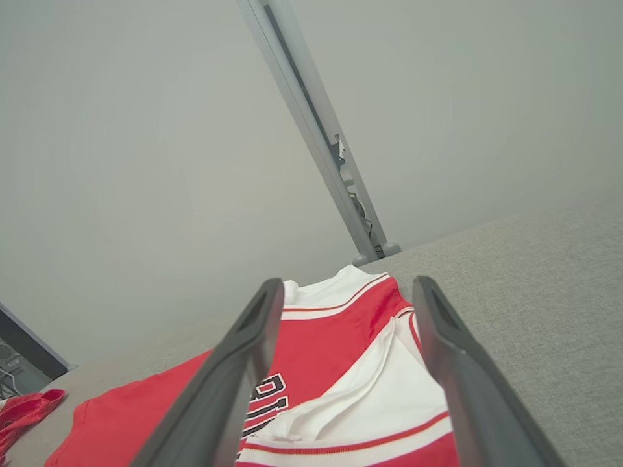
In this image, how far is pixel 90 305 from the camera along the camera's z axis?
2.962ft

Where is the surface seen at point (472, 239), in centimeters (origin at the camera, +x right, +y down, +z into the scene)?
(19.1, 0.8, 36.6)

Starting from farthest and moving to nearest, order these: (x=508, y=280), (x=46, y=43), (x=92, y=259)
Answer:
(x=92, y=259) > (x=46, y=43) > (x=508, y=280)

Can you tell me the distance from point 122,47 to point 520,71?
71.7 centimetres

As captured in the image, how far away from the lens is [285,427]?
0.760 feet

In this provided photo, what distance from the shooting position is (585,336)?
0.653ft

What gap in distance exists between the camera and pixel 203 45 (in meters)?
0.593

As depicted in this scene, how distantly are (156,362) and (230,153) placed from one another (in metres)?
0.404

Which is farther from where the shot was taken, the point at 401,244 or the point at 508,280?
the point at 401,244

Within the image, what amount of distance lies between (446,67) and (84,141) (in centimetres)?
72.9

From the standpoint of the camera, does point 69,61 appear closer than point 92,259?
Yes

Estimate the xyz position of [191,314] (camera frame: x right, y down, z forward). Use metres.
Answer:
(-0.308, 0.211, 0.873)

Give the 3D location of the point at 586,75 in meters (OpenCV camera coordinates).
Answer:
(0.481, -0.278, 0.506)

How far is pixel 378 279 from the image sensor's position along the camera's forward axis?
34.0cm

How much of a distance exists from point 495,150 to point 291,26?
0.441 meters

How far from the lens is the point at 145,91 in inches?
25.30

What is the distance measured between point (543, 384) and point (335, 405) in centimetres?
13.9

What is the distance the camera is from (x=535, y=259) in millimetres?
285

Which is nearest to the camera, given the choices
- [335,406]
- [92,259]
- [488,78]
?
[335,406]

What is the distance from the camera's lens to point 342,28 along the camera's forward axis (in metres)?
0.550

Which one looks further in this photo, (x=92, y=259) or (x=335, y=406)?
(x=92, y=259)

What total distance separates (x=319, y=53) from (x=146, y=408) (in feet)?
1.918

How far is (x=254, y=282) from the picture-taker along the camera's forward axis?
0.807 m
